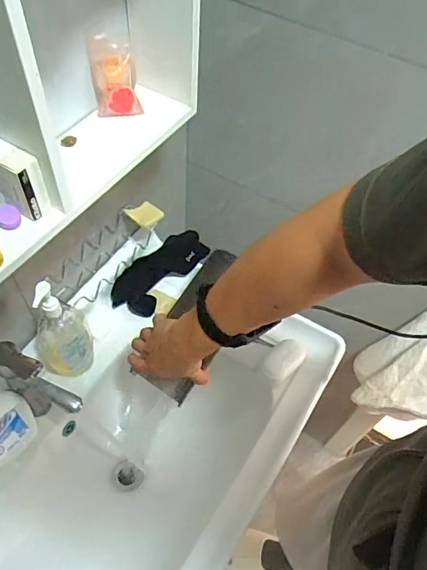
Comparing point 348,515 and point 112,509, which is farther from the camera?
point 112,509

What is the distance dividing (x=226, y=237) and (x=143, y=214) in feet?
0.83

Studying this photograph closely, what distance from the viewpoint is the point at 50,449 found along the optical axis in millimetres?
747

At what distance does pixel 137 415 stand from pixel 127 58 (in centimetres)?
58.3

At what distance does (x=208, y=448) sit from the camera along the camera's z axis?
2.781 feet

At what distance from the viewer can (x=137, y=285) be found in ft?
2.90

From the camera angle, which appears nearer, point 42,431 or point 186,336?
point 186,336

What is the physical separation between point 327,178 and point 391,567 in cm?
71.0

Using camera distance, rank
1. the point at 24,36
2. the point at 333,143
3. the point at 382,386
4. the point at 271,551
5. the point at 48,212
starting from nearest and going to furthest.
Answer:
the point at 24,36 → the point at 48,212 → the point at 333,143 → the point at 382,386 → the point at 271,551

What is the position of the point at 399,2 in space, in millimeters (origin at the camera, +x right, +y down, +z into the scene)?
(247, -365, 679)

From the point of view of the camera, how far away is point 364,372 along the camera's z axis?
1.05 meters

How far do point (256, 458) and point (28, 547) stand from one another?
1.374 feet

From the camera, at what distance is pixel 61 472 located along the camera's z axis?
75.5cm

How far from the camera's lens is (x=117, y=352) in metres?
0.86

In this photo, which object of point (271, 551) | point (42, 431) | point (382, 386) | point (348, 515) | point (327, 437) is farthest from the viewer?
point (327, 437)

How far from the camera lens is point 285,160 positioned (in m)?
0.90

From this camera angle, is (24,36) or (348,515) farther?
(348,515)

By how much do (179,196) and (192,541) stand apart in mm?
712

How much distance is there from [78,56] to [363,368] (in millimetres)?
841

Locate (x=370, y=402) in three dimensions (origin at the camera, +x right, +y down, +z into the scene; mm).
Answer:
(354, 267, 980)

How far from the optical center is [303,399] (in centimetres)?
79.1

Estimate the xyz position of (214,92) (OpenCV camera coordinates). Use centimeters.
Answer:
(0.1, -33.4, 87.3)

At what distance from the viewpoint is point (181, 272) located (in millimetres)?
936
